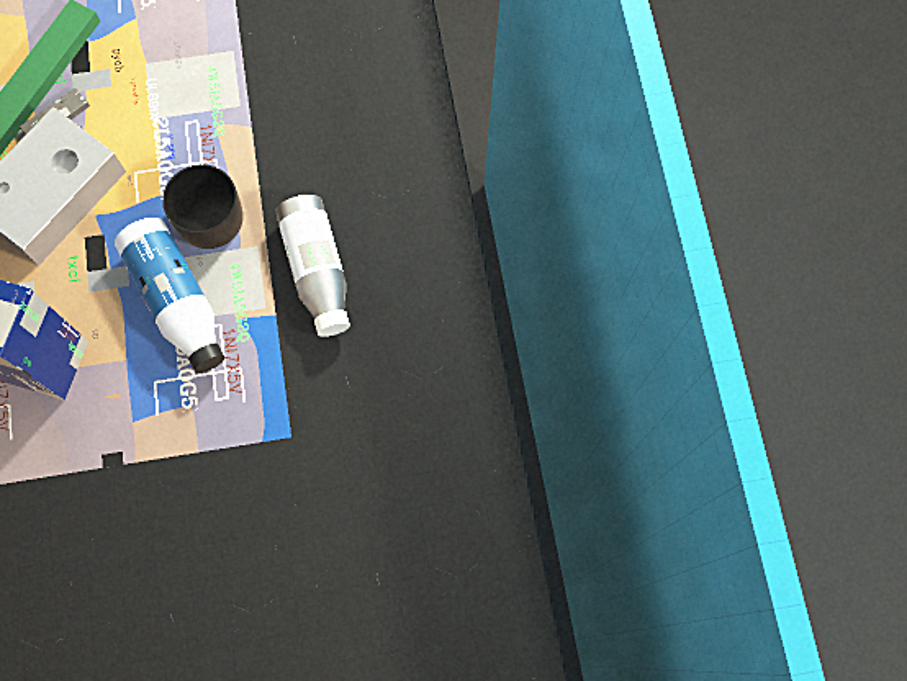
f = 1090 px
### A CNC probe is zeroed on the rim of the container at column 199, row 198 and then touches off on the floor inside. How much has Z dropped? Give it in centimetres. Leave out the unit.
4

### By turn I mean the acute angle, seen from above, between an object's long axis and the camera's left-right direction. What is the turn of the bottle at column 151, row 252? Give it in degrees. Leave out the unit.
60

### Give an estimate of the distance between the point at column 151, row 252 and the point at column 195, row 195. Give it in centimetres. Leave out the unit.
9

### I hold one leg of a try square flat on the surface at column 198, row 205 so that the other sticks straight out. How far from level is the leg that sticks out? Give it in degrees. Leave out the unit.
90

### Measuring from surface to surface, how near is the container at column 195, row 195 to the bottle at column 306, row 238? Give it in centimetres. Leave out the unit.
3

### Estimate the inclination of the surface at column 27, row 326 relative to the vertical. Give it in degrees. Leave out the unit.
0

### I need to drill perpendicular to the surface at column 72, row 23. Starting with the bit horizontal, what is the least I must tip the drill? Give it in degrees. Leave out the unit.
89

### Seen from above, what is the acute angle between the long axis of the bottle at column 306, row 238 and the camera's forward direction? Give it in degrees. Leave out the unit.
19

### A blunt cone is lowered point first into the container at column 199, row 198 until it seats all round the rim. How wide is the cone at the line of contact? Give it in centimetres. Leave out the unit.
6

